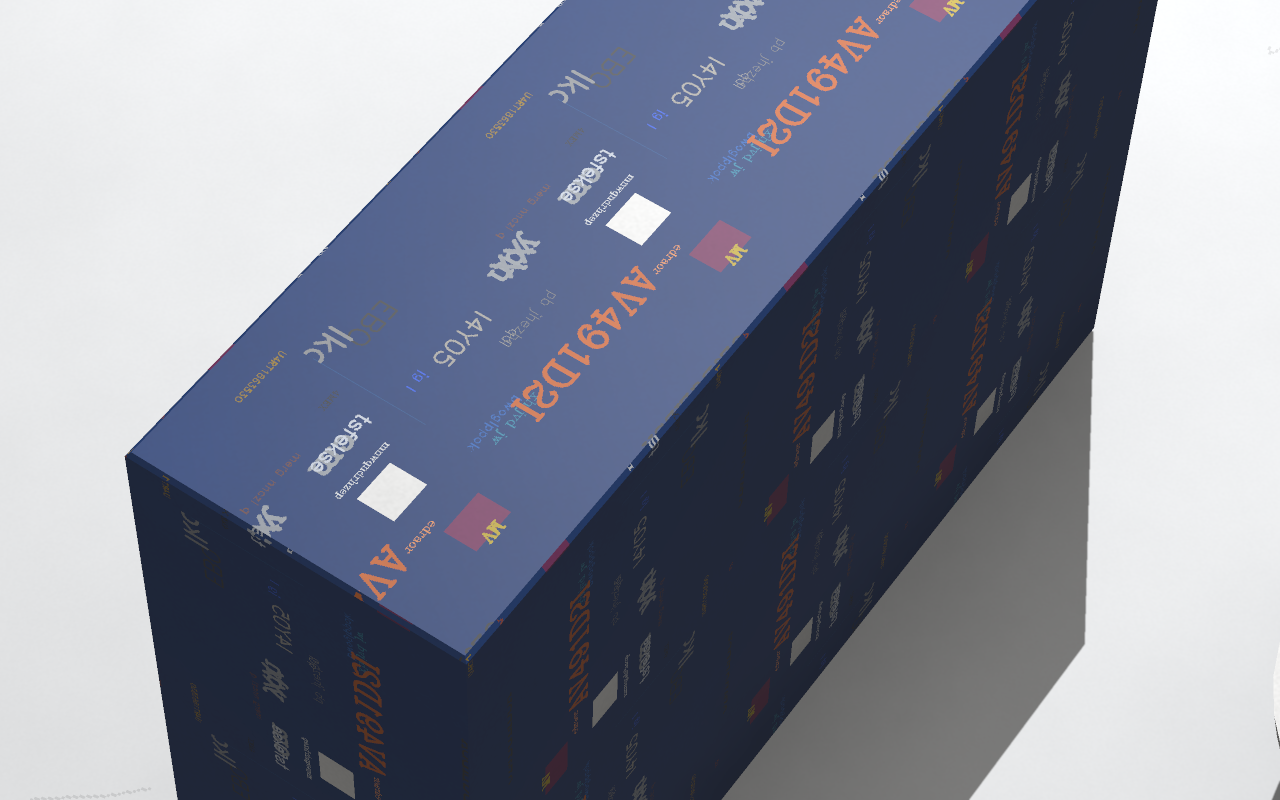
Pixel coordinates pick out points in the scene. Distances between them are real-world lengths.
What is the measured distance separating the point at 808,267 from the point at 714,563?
63 mm

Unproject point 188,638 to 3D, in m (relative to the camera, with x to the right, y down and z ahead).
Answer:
(-0.076, 0.040, 0.629)

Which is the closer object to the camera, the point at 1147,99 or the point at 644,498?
the point at 644,498

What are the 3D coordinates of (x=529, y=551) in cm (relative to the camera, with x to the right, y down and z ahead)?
(-1.7, 2.4, 58.5)

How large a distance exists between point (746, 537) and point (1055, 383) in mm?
153

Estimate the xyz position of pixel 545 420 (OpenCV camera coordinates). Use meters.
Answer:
(-0.015, 0.003, 0.600)

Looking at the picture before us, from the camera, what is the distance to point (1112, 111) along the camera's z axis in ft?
2.410

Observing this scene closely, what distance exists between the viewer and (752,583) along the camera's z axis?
682mm

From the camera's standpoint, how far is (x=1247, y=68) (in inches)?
33.59

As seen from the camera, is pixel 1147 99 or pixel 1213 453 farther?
pixel 1147 99

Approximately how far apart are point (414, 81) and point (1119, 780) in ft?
0.758

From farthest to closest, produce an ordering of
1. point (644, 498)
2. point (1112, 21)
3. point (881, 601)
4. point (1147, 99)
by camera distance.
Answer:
point (1147, 99) → point (881, 601) → point (1112, 21) → point (644, 498)

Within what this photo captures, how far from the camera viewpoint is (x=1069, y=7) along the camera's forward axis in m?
0.676

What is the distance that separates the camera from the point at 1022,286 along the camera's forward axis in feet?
2.431

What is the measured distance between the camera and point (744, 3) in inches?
25.73

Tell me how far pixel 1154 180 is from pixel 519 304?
10.20 inches

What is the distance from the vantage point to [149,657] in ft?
2.473

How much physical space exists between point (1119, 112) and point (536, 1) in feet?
0.567

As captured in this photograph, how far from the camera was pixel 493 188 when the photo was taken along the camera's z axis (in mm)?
628

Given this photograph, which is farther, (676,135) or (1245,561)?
(1245,561)

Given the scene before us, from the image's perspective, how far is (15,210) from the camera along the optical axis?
2.694ft

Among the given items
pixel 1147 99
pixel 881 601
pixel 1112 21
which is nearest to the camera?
pixel 1112 21

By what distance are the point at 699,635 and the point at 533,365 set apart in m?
0.084
